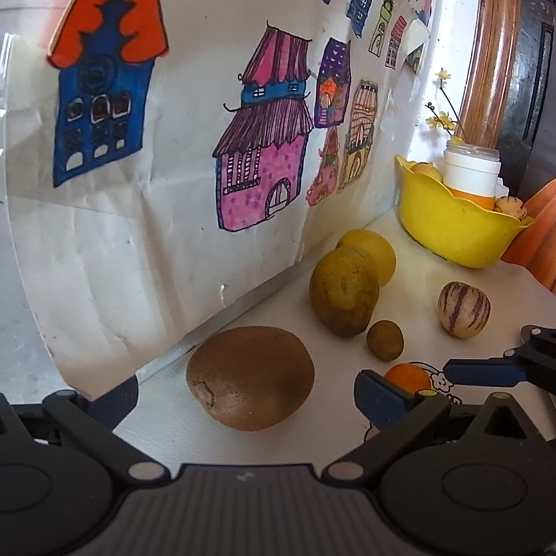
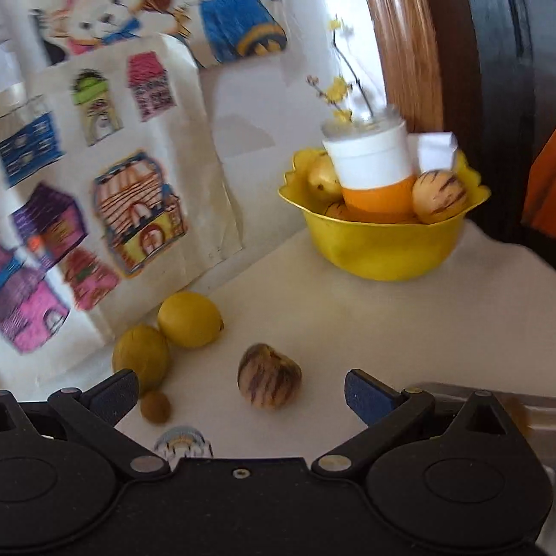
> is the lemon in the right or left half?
left
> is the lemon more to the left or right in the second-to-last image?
right
